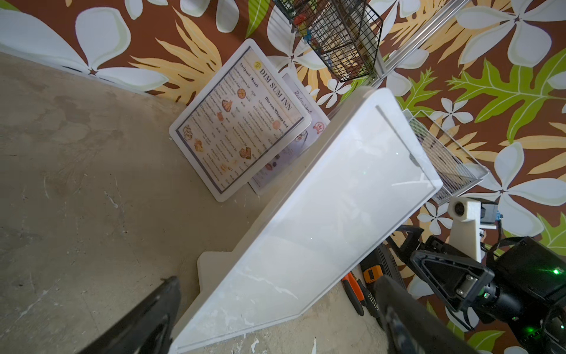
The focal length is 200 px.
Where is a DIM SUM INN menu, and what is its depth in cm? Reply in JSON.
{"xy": [246, 116], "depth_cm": 33.8}
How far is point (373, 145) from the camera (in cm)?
13.8
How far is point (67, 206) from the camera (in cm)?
22.1
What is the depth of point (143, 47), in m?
0.357
